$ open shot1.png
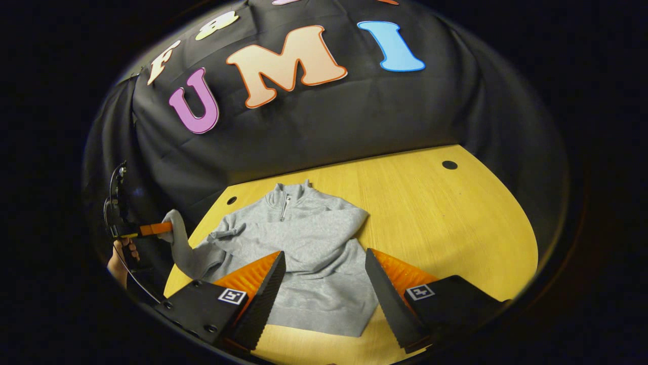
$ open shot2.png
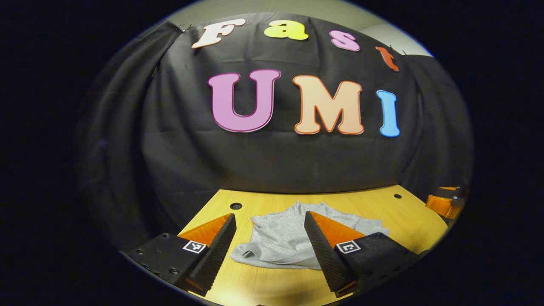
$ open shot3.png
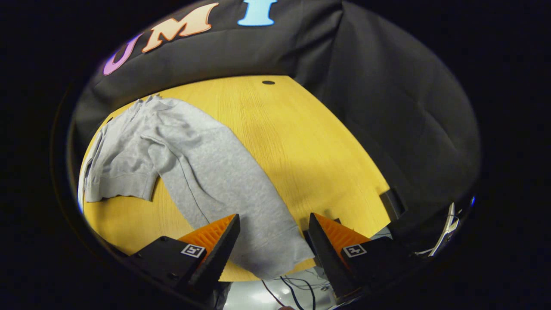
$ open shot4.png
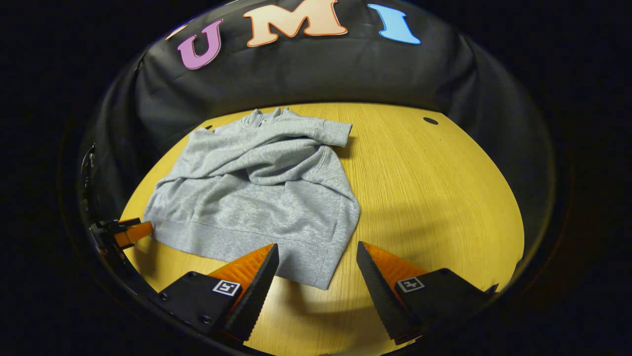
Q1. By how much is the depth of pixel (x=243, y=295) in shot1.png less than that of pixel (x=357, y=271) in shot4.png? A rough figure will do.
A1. 0.08 m

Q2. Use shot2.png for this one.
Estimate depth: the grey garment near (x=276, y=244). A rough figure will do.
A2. roughly 0.28 m

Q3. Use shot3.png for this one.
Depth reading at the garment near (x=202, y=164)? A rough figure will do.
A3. roughly 0.21 m

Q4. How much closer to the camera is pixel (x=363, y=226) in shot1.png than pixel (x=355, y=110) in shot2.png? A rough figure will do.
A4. 0.16 m

